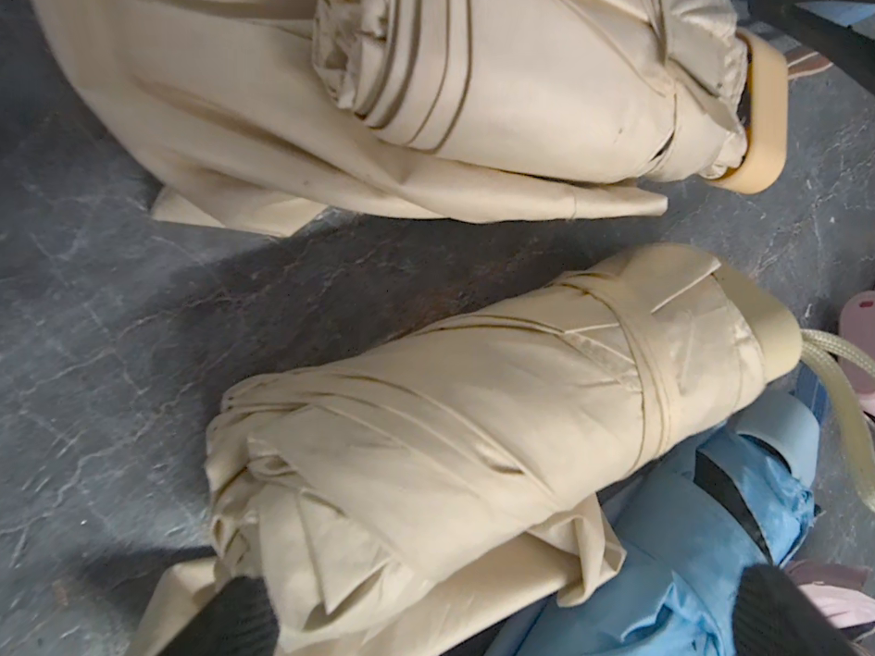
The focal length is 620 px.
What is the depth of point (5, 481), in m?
0.130
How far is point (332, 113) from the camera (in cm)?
14.3
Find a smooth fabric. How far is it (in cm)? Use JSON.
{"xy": [410, 469], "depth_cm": 12.9}
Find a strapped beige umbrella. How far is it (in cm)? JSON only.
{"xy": [491, 68], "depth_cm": 13.5}
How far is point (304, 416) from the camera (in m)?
0.128
